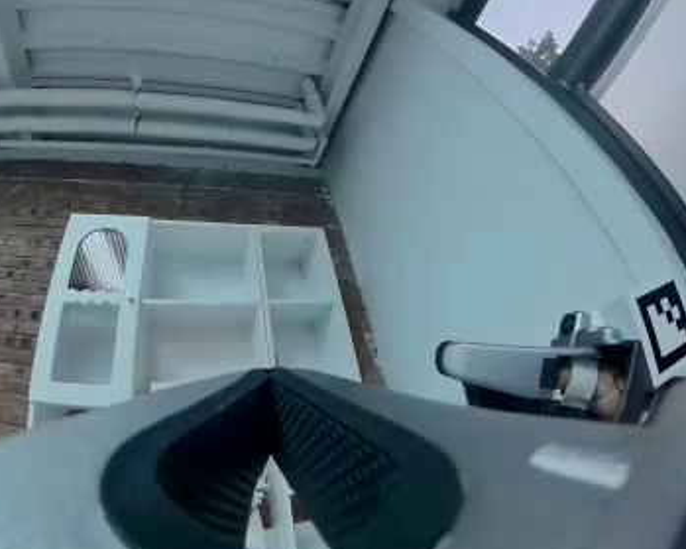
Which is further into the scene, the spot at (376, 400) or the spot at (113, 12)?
the spot at (113, 12)
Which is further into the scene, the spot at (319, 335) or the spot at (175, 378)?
the spot at (319, 335)
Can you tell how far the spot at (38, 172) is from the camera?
around 0.987 m
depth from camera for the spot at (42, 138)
around 0.939 m
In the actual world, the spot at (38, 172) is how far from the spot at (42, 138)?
around 0.192 m
